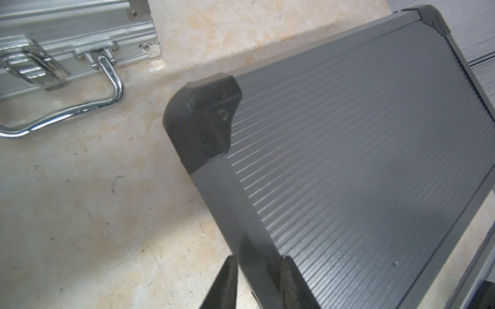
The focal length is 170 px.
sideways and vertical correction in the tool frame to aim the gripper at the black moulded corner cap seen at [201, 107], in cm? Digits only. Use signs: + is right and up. (-2.7, 6.7)
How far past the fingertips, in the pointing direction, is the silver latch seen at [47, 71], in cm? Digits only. 9.2
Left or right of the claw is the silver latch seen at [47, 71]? left
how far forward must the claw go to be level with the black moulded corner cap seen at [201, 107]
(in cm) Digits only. 3.8
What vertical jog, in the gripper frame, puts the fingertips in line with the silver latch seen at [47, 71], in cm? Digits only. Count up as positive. 8.4
